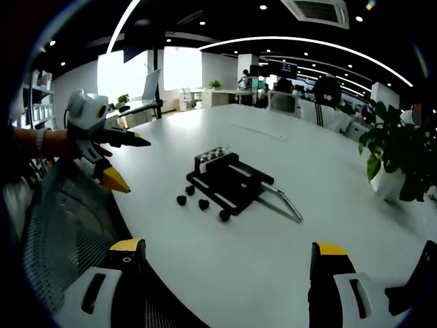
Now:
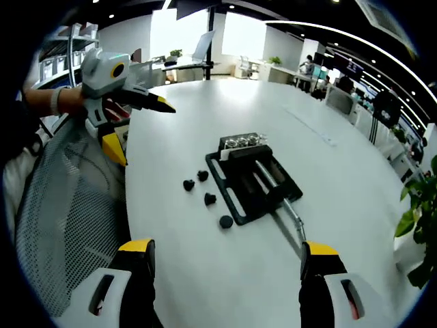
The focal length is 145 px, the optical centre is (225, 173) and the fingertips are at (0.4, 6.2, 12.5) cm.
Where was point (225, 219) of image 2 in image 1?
[222, 213]
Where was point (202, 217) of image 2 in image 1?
[202, 219]
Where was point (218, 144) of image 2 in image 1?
[193, 164]
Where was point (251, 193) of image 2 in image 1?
[234, 190]
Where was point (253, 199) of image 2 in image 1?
[237, 194]
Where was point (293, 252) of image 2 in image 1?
[287, 219]
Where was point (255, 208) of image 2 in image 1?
[242, 198]
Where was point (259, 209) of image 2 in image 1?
[245, 197]
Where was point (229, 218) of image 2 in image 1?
[225, 212]
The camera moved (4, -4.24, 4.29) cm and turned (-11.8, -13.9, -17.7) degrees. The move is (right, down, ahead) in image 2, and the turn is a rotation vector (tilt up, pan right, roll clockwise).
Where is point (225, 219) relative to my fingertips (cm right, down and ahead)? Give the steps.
In image 1: (222, 213)
Lens distortion: small
With the camera's turn undone = (222, 213) rotated by (11.8, 13.9, 17.7) degrees = (249, 186)
Parallax in y = 186 - 219 = -33 px
Pixels from centre = 186 - 173 = 13 px
Depth = (focal length * move down - pixels from centre * move ahead) / parallax = (145 * (-4.24) - 13 * 4.29) / (-33) = (-614.8 - 55.77) / (-33) = -670.57 / (-33) = 20.3 cm
Right of the camera ~ -0.1 cm
Down from the camera ~ 6.6 cm
Offset = (right, down, depth) - fingertips = (-0.1, 6.6, 20.3) - (0.4, 6.2, 12.5) = (-0.5, 0.4, 7.8) cm
Between the fingers? no
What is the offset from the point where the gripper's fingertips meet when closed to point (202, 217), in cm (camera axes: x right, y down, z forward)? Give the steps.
In image 1: (202, 219)
Lens distortion: small
With the camera's turn undone = (202, 219) rotated by (11.8, 13.9, 17.7) degrees = (229, 184)
Parallax in y = 184 - 217 = -33 px
Pixels from centre = 184 - 173 = 11 px
Depth = (focal length * move down - pixels from centre * move ahead) / parallax = (145 * (-4.24) - 11 * 4.29) / (-33) = (-614.8 - 47.19) / (-33) = -661.99 / (-33) = 20.1 cm
Right of the camera ~ -3.3 cm
Down from the camera ~ 6.4 cm
Offset = (right, down, depth) - fingertips = (-3.3, 6.4, 20.1) - (0.4, 6.2, 12.5) = (-3.7, 0.2, 7.6) cm
Between the fingers? no
